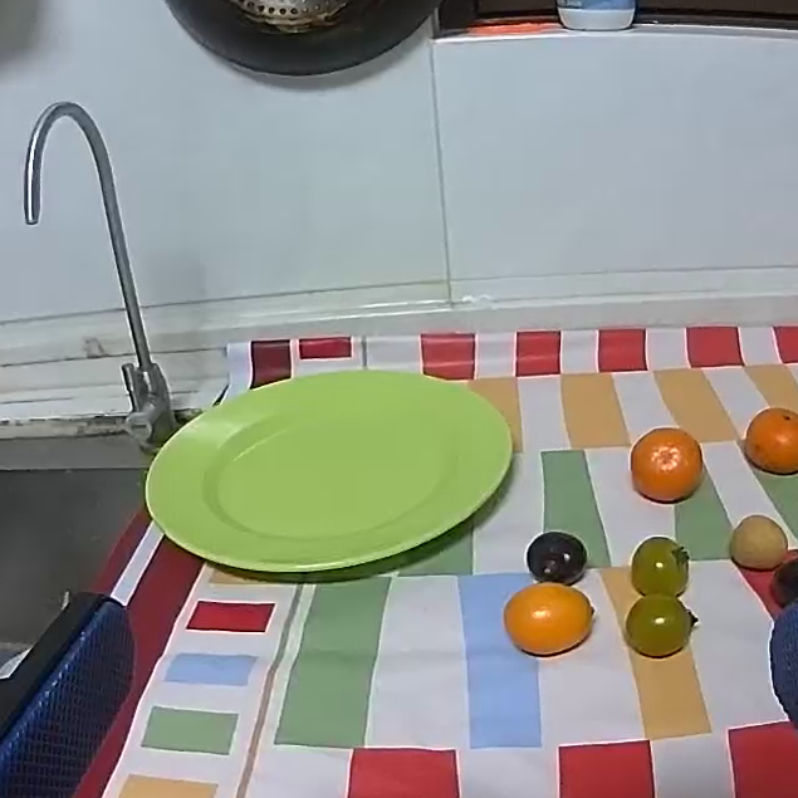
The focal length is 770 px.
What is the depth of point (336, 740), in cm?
28.3
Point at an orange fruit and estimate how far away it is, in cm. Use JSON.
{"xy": [666, 465], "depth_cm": 40.3}
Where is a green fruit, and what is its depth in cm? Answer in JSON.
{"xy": [660, 567], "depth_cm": 33.6}
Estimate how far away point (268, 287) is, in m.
0.600
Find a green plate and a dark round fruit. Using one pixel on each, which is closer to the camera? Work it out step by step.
Green plate: at (332, 470), depth: about 46.1 cm
Dark round fruit: at (556, 556), depth: about 35.2 cm
Compare the depths: 35.2 < 46.1
Answer: dark round fruit
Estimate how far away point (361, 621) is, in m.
0.347
